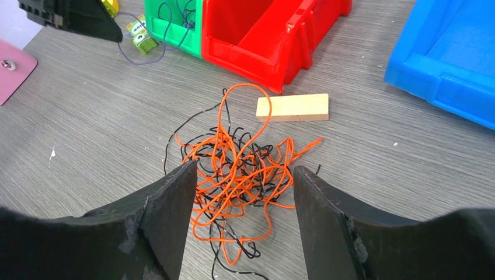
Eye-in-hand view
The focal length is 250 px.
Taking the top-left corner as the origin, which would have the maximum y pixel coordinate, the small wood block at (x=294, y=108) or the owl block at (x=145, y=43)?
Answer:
The small wood block.
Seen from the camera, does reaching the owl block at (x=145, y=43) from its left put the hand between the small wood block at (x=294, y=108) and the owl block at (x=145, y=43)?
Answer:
No.
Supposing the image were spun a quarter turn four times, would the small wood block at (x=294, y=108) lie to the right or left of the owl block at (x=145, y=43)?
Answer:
Right.
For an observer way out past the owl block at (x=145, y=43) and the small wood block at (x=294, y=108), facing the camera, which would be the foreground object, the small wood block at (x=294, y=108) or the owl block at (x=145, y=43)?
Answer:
The owl block.
